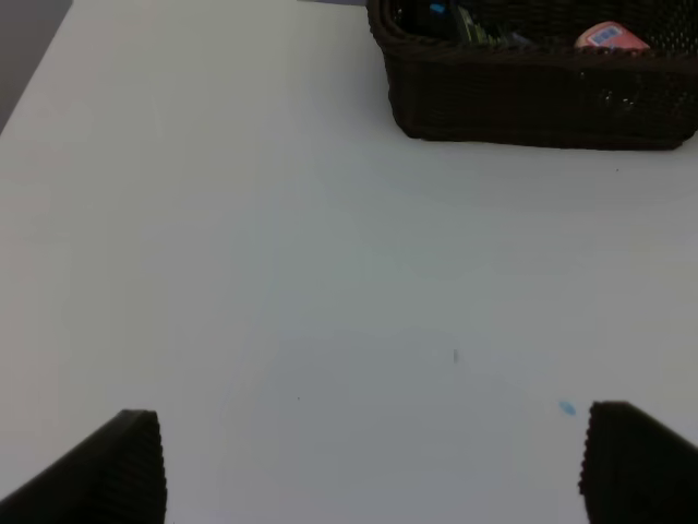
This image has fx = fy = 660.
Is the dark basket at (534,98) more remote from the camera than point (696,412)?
yes
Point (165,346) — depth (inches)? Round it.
16 inches
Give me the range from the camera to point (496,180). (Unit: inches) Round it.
20 inches
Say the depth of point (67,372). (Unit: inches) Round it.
16 inches
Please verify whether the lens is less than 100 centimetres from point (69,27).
yes
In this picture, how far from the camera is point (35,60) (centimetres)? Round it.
59 centimetres
